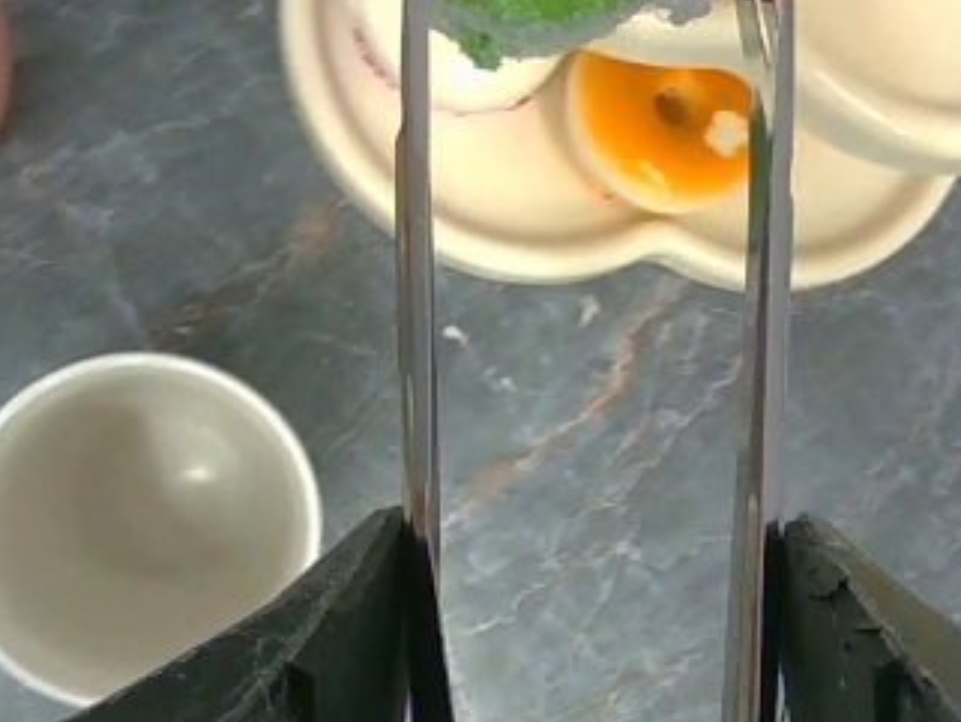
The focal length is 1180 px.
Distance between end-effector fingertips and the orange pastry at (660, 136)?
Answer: Around 251 mm
